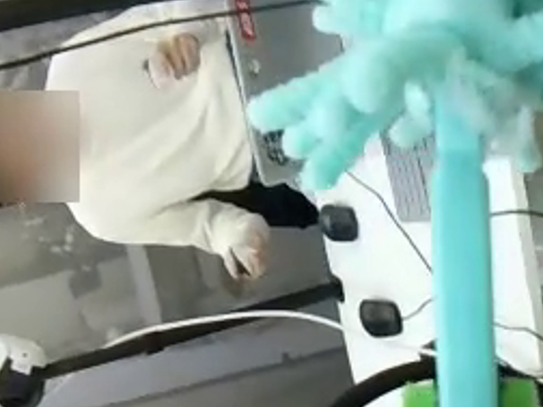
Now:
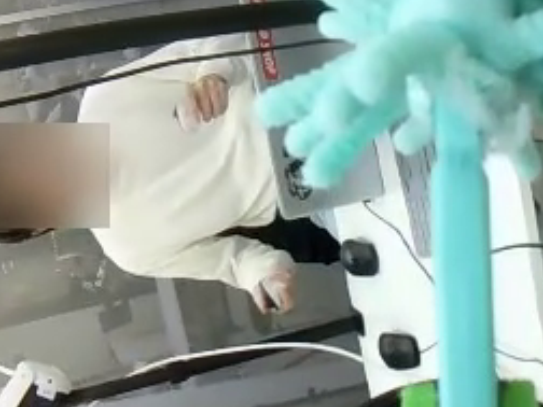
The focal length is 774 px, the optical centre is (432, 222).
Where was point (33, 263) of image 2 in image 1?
[1, 230]
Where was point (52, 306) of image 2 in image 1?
[22, 273]
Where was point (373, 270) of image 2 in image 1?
[352, 235]
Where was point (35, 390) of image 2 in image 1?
[10, 365]
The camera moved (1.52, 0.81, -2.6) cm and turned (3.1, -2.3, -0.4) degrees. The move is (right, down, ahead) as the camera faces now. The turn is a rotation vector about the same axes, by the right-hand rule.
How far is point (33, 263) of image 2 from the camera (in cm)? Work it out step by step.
Match in image 1: (1, 230)
Lens distortion: too large to triangulate
Estimated depth ≈ 230.8 cm
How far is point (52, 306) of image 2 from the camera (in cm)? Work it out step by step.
Match in image 1: (22, 273)
Lens distortion: too large to triangulate
Estimated depth ≈ 233.3 cm
